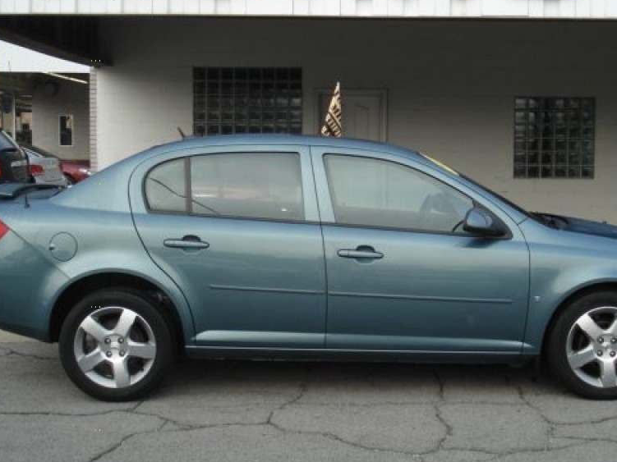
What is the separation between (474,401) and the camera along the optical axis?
200 inches

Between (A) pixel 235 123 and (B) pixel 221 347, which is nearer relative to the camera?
(B) pixel 221 347

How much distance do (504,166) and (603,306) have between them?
7.57 meters

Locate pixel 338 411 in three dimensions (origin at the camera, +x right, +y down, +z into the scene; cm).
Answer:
(18, 109, 493)

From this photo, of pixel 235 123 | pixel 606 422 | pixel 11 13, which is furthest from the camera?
pixel 235 123

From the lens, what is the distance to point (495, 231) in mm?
4840

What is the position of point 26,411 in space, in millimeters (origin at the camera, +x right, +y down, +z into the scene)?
(-1685, 1081, 4986)

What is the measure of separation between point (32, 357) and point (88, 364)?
4.54 feet

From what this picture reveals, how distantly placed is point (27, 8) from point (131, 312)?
405 centimetres

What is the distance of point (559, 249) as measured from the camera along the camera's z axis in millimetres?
4866

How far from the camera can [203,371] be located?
5.77 m

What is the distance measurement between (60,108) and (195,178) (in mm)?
21884

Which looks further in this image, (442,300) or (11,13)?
(11,13)

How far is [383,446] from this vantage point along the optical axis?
171 inches

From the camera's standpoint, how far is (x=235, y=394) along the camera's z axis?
17.3 feet

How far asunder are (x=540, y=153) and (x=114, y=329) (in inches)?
348

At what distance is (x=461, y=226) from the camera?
4923mm

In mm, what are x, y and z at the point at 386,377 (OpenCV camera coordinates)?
(538, 1006, 5601)

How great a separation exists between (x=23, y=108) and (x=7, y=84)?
172 inches

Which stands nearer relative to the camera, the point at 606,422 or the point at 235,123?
the point at 606,422

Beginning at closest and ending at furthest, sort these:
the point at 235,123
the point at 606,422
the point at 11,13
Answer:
the point at 606,422 → the point at 11,13 → the point at 235,123

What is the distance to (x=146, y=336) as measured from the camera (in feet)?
16.4

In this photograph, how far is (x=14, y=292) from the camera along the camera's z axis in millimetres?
5032
